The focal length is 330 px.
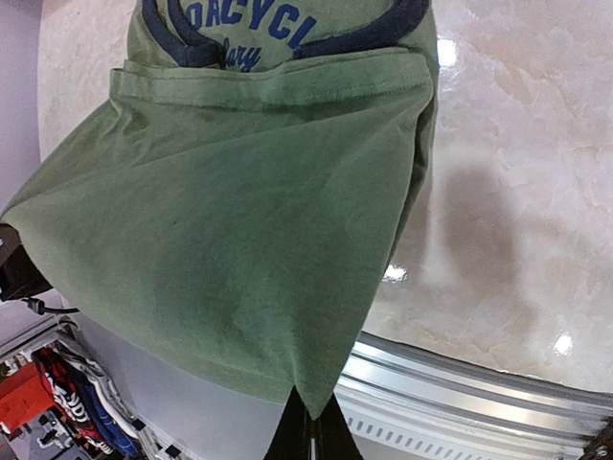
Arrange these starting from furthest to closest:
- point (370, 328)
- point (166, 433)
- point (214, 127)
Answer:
point (166, 433) > point (370, 328) > point (214, 127)

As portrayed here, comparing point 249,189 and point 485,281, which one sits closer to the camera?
point 249,189

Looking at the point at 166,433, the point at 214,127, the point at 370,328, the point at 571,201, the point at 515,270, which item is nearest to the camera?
the point at 571,201

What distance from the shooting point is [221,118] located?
0.220 m

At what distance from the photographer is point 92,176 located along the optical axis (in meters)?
0.211

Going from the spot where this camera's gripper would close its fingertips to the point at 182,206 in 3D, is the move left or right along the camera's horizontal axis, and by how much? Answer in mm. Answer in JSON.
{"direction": "left", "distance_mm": 73}

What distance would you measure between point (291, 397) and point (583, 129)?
0.685 ft

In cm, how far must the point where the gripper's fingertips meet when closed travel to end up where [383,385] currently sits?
20.1

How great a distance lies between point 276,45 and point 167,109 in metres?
0.103

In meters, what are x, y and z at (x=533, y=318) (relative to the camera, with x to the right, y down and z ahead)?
(0.161, 0.064, 0.188)

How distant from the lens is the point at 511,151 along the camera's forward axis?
0.549ft

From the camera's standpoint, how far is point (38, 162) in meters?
0.456

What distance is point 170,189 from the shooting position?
0.189m

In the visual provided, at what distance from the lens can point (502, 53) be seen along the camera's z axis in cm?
15.1

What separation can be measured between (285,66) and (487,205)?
6.08 inches

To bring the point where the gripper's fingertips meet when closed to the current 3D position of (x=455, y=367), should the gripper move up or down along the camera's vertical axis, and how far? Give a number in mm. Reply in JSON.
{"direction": "down", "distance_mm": 58}

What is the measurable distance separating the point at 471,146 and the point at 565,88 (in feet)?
0.240

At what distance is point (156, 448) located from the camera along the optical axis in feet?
1.988

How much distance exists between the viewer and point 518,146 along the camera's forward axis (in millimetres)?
165

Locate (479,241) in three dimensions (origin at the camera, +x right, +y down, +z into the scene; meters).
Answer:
(0.111, 0.008, 0.193)

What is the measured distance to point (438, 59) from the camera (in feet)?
0.556

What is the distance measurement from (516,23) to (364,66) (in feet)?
0.330

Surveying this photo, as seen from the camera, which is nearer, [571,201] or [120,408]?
[571,201]

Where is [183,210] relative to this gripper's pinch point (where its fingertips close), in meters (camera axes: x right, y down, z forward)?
(-0.071, -0.063, 0.082)

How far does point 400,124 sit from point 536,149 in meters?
0.089

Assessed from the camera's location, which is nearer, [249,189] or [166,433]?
[249,189]

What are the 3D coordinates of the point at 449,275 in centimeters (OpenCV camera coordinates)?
(9.7, 3.2, 20.9)
